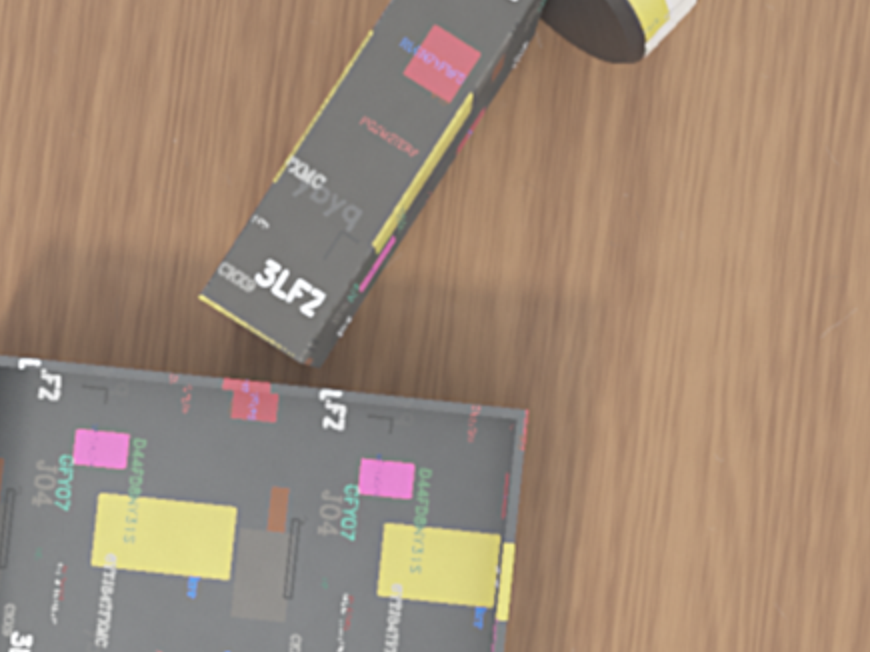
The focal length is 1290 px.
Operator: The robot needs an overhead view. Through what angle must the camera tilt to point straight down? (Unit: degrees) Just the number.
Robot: 4
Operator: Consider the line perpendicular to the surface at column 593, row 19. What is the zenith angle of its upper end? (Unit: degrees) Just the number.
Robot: 90
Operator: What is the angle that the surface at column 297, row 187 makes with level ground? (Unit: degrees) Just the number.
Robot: 0
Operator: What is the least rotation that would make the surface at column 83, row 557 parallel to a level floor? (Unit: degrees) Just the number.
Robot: 0
